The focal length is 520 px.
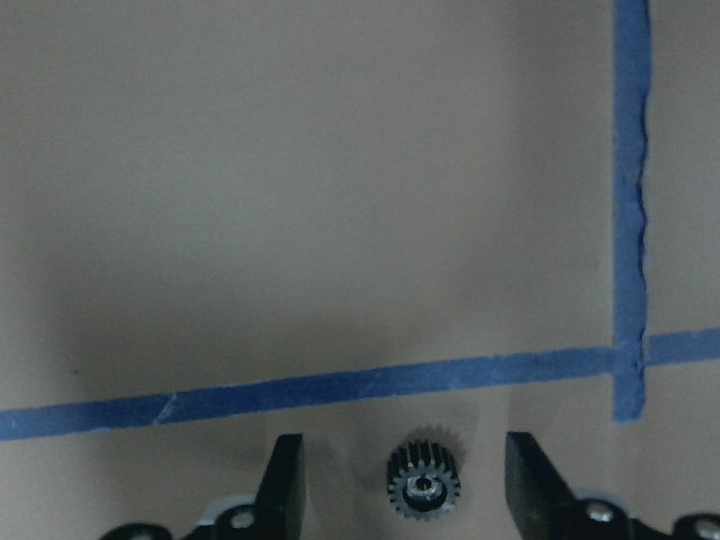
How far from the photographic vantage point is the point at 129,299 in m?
0.151

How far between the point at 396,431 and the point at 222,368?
0.186 ft

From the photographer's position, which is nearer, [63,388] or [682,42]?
[682,42]

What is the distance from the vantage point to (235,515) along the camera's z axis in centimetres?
10.8

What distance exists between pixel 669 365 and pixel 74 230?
17.7 cm

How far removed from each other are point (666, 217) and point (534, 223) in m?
0.037

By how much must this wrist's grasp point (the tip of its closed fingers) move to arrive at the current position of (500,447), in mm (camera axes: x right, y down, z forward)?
(30, -3, 3)

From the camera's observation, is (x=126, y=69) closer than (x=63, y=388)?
Yes

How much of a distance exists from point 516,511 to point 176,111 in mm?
141

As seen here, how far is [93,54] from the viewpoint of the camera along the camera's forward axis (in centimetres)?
13.4

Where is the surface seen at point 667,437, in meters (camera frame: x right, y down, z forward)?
(0.095, 0.051, 0.162)

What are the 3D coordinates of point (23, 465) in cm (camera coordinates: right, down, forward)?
(-10.8, 6.1, 16.4)

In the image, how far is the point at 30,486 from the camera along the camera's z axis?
0.166 metres

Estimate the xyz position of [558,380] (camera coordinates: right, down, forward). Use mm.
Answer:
(59, 33, 157)

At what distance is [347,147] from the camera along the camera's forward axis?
140mm

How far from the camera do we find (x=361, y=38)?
0.438ft

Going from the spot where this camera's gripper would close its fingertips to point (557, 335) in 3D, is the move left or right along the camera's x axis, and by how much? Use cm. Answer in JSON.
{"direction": "right", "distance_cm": 4.5}

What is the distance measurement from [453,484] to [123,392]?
4.09 inches

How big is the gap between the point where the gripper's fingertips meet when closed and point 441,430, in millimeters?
15

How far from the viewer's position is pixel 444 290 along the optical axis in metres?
0.150

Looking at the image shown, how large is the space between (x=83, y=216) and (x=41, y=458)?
0.263 ft

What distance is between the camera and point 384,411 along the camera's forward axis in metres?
0.160

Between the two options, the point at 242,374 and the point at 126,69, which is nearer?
the point at 126,69

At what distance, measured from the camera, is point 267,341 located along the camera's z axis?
0.154 metres
